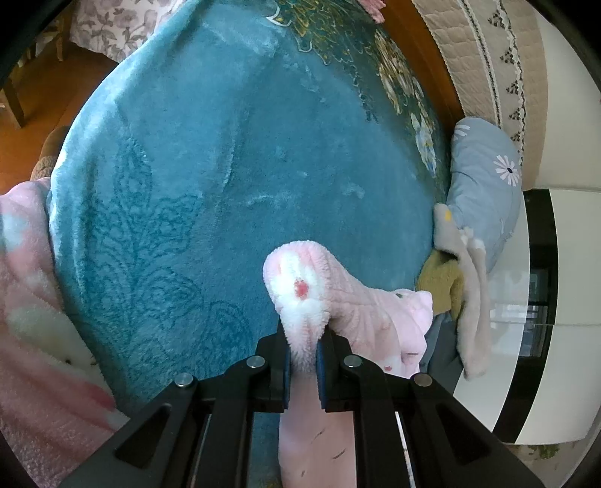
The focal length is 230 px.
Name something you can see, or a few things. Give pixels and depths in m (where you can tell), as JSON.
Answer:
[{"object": "teal plush blanket", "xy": [225, 150], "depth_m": 0.120}, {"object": "pink fleece garment", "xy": [357, 300]}, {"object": "blue pillow", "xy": [485, 176], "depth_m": 0.583}, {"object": "pink flowered fleece", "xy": [30, 300]}, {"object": "grey garment", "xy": [473, 300], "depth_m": 0.385}, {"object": "white cabinet", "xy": [545, 263]}]

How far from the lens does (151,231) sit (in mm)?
95

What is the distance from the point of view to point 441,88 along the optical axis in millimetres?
559

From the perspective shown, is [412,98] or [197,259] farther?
[412,98]

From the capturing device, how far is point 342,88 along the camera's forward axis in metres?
0.21

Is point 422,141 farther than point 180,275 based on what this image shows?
Yes

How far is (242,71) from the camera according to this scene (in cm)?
11.9

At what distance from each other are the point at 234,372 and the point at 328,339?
42 millimetres

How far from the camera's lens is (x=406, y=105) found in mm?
408

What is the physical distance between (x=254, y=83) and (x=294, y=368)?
18.0cm

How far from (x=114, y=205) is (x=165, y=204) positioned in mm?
28

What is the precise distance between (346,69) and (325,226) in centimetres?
22.1

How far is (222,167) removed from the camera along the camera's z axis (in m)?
0.12

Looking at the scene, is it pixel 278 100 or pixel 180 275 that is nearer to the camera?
pixel 180 275

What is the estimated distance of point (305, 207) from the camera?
169 millimetres

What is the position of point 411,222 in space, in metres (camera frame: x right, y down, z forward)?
(0.187, -0.060, 0.353)

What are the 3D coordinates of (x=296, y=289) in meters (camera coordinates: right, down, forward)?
(-0.001, 0.015, 0.105)

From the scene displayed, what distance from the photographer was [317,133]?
177 millimetres
